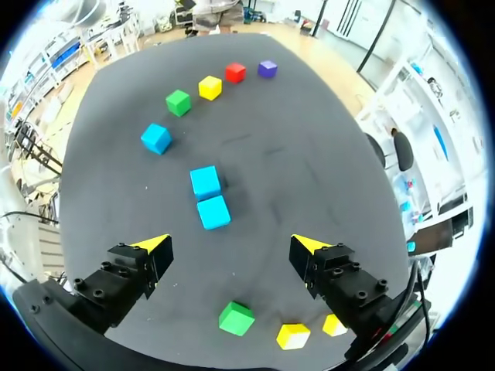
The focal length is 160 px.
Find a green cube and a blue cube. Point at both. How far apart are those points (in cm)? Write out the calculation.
Green cube: at (179, 100), depth ≈ 22.9 cm
Blue cube: at (213, 212), depth ≈ 17.3 cm
Offset in the image plane ≈ 17.7 cm
Depth offset = 22.9 − 17.3 = 5.6 cm
Distance = √(offset in the image plane² + depth offset²) = √(17.7² + 5.6²) = 18.6 cm
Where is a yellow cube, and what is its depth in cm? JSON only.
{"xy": [210, 85], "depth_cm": 24.7}
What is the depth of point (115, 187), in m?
0.199
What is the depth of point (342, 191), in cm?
23.0
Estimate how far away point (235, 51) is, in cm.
35.6
